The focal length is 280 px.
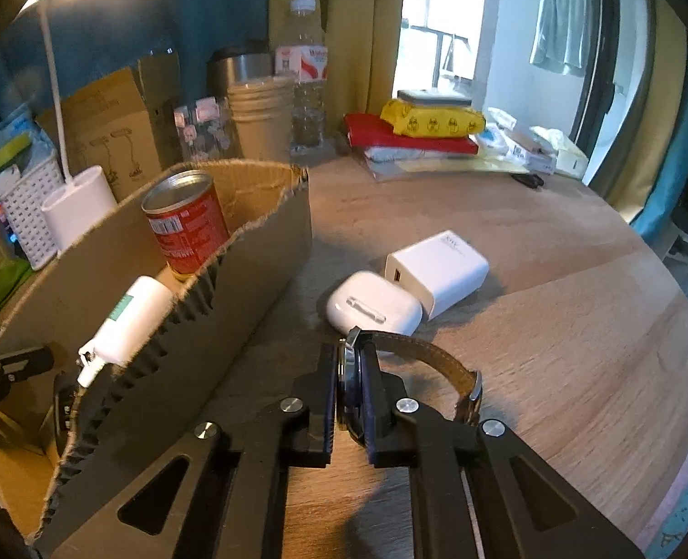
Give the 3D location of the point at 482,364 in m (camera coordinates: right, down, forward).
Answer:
(0.084, 0.052, 0.151)

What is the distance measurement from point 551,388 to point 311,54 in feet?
1.305

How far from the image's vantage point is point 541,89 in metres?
1.430

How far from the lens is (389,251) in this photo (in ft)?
0.719

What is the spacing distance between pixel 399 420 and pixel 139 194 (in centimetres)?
21.8

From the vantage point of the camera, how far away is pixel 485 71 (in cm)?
146.8

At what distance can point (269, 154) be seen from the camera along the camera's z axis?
0.280 m

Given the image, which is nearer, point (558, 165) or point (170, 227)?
point (170, 227)

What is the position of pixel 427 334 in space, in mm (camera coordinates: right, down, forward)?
(52, 34, 167)

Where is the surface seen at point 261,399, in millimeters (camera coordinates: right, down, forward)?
(-44, 65, 137)

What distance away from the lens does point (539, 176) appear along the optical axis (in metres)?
0.345

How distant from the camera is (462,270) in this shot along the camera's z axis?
167 mm

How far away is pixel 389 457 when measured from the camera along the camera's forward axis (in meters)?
0.066

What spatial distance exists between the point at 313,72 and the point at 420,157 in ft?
0.580

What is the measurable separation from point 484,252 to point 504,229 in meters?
0.055

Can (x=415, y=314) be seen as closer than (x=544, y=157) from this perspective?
Yes

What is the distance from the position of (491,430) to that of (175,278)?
216 millimetres

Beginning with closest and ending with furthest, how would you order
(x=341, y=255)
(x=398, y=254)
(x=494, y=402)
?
(x=494, y=402) → (x=398, y=254) → (x=341, y=255)

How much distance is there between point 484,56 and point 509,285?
87.01 inches

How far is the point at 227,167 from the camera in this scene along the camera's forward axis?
18.6 centimetres

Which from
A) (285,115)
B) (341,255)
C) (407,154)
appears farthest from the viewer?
(407,154)

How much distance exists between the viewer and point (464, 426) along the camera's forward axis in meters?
0.071
